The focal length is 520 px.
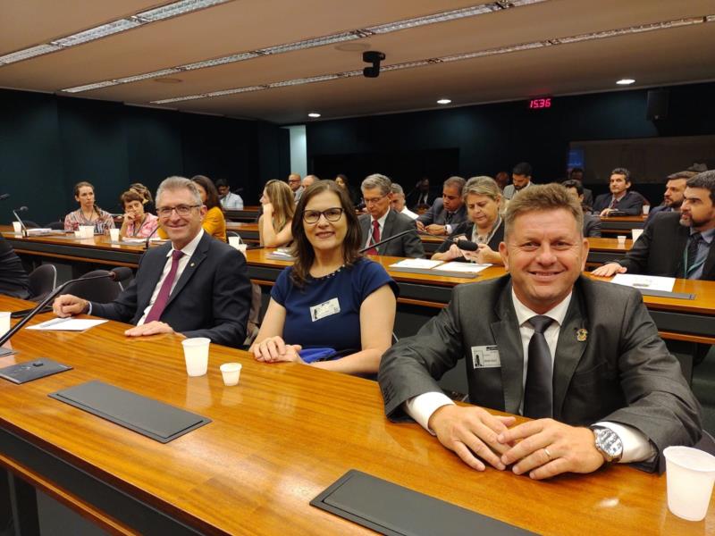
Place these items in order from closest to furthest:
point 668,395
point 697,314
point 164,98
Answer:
point 668,395, point 697,314, point 164,98

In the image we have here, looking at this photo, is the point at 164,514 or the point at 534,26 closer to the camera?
the point at 164,514

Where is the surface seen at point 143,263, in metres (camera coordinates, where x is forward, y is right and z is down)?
(2.52, -1.03, -0.02)

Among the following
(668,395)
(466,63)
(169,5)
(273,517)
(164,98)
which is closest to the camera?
(273,517)

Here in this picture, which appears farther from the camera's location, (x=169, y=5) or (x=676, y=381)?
(x=169, y=5)

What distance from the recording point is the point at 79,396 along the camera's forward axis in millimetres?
1372

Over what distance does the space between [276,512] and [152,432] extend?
420 mm

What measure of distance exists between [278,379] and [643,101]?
936 centimetres

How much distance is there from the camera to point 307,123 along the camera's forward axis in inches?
511

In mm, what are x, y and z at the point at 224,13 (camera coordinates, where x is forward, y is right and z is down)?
(4691, -1191, -2283)

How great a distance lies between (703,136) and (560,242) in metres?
9.07

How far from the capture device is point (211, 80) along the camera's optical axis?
7930 mm

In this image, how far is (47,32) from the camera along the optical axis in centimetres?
525

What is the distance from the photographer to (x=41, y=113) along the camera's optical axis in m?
8.93

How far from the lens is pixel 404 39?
5621 mm

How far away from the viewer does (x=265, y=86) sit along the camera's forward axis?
839 centimetres

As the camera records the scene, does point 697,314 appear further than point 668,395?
Yes

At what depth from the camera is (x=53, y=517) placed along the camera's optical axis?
1590 millimetres

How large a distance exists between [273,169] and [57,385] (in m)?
12.4

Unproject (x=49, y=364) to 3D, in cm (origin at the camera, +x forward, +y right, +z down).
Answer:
(163, -96, 30)

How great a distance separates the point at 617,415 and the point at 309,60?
6311mm

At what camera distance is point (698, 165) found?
5.75 meters

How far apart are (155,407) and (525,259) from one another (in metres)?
1.00
